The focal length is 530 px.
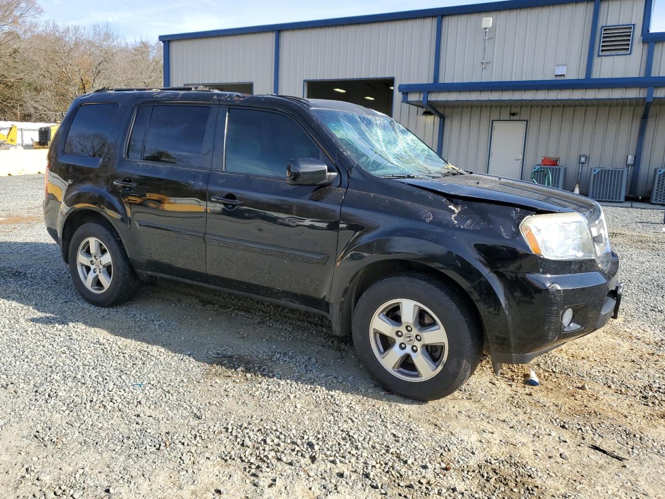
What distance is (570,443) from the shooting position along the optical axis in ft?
9.48

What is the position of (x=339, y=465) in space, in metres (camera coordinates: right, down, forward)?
(0.03, 1.09, 2.64)

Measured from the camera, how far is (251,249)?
3.89 meters

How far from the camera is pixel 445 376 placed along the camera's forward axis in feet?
10.4

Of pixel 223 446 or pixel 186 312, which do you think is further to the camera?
pixel 186 312

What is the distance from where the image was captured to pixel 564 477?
8.50ft

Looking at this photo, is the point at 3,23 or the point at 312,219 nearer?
the point at 312,219

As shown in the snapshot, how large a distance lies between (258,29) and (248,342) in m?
19.2

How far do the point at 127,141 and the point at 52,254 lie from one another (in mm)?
3181

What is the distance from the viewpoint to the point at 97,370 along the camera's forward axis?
361cm

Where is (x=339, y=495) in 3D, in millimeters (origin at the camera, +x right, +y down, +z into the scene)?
(31, 1133, 2425)

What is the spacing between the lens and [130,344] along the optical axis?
4078mm

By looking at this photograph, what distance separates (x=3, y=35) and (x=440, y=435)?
46148mm

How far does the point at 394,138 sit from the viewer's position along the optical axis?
4344 millimetres

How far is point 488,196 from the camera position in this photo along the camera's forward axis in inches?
127

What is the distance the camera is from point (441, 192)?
328cm

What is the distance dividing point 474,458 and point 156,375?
2.12m

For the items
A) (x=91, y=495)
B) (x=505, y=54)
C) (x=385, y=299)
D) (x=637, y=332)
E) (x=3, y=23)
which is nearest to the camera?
(x=91, y=495)

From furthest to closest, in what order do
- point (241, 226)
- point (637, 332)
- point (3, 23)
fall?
point (3, 23), point (637, 332), point (241, 226)

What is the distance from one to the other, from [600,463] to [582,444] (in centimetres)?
17

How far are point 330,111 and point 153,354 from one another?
2.25 meters

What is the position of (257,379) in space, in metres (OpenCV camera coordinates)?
(-0.51, 0.88, 3.56)

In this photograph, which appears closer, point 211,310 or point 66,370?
point 66,370
